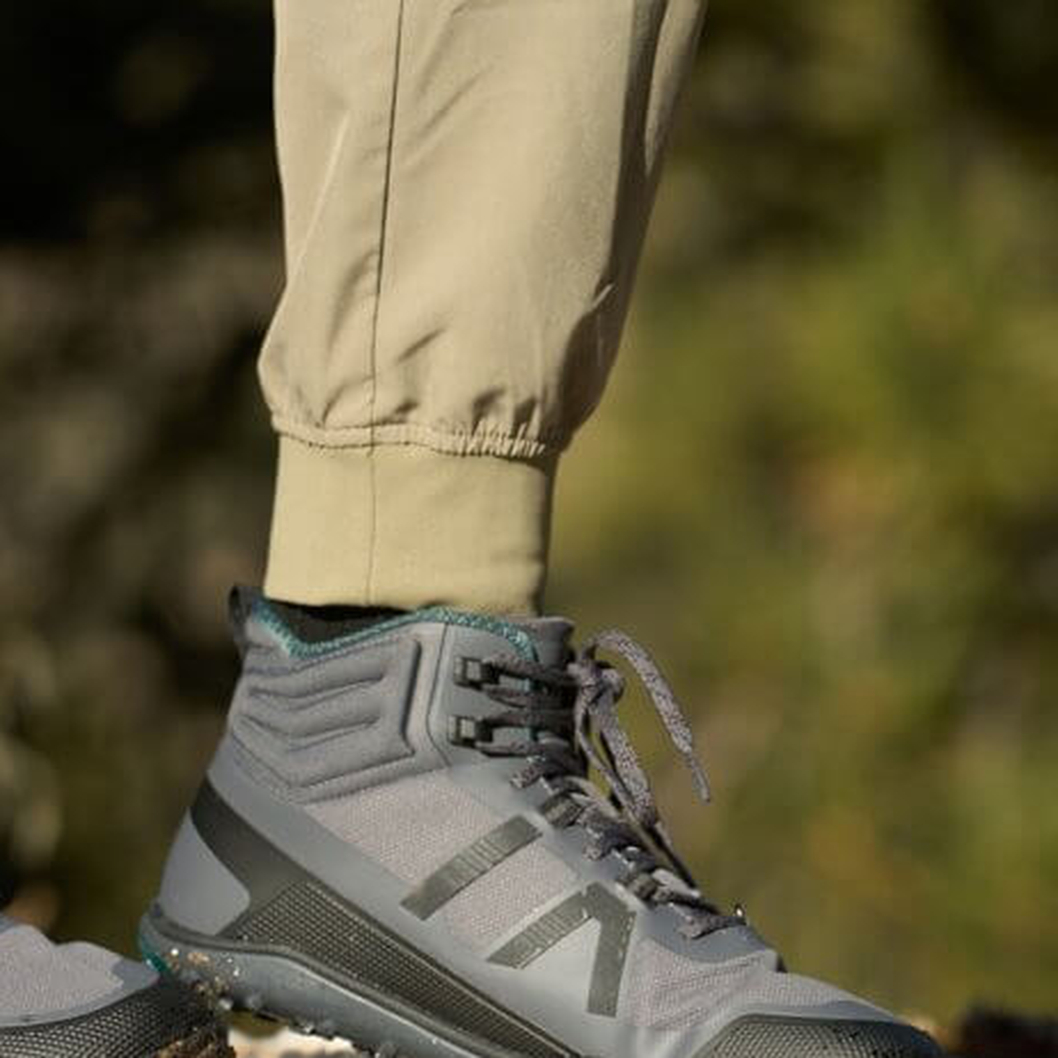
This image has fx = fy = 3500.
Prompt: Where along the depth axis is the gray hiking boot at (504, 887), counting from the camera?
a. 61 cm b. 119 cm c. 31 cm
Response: b

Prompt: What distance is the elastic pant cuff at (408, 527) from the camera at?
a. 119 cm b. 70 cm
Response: a

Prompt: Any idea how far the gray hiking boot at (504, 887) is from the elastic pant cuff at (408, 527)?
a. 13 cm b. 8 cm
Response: a

